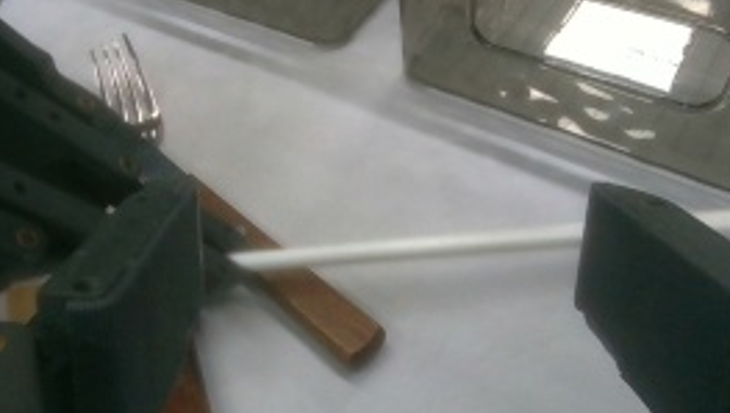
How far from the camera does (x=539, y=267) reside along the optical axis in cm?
20.2

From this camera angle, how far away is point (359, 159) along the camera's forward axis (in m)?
0.236

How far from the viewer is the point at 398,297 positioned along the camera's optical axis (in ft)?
0.655

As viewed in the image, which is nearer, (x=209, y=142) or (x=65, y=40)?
(x=209, y=142)

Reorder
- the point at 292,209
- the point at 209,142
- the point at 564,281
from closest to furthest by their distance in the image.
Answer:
the point at 564,281 < the point at 292,209 < the point at 209,142

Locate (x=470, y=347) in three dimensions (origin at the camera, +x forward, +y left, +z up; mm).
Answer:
(188, -32, -43)

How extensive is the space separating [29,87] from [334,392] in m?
0.126

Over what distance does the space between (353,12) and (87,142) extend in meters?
0.144

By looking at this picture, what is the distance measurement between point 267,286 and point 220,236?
0.023 metres

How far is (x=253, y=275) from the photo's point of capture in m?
0.199

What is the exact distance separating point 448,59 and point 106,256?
0.188m

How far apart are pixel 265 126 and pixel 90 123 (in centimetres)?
8.2

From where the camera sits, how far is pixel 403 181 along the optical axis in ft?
0.749

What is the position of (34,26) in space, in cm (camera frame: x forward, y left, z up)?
(31.0, 17.7, 9.7)

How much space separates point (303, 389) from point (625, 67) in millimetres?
164

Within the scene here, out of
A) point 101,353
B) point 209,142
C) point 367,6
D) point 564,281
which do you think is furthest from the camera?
point 367,6

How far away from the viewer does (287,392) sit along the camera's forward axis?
18.3 centimetres

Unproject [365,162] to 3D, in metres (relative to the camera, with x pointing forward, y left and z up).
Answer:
(0.235, 0.000, 0.017)

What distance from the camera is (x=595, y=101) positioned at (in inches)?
8.39

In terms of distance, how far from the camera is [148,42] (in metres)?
0.293

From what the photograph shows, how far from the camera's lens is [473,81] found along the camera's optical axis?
9.40 inches

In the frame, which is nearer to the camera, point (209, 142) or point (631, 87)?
point (631, 87)

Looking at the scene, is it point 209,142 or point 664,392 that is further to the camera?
point 209,142
